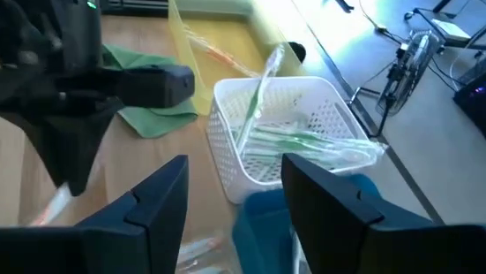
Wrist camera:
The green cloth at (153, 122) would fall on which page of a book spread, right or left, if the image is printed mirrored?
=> right
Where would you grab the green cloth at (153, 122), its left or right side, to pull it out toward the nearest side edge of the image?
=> left
